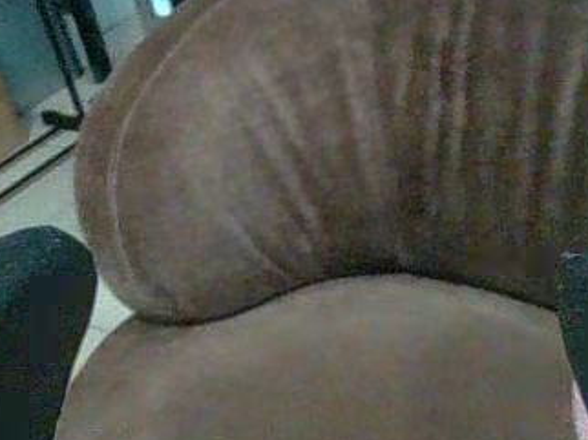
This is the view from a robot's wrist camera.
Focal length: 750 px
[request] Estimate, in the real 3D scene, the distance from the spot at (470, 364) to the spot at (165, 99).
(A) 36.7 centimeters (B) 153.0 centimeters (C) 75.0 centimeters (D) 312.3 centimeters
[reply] (A) 36.7 centimeters
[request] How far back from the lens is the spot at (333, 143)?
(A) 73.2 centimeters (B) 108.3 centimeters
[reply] (A) 73.2 centimeters
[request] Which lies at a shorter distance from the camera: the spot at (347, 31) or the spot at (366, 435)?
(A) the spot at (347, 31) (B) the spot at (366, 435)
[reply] (B) the spot at (366, 435)
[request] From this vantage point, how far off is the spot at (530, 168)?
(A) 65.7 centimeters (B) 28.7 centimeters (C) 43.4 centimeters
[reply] (A) 65.7 centimeters
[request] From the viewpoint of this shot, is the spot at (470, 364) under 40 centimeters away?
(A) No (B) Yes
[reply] (A) No
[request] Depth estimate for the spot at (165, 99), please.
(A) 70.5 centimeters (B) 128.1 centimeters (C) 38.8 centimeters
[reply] (A) 70.5 centimeters
